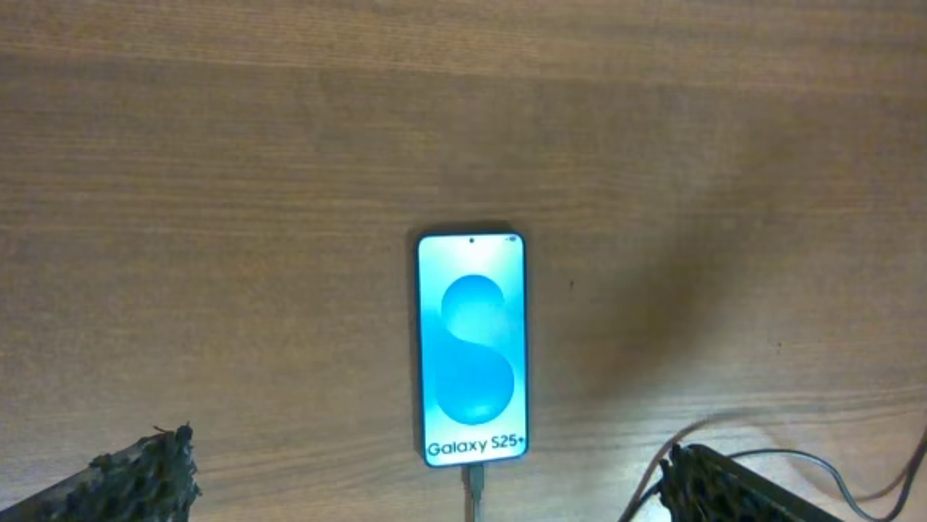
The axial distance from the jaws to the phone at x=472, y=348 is 0.221 metres.
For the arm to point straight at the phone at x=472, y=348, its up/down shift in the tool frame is 0.118 metres down.
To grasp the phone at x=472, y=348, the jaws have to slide right.
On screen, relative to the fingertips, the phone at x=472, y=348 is higher.
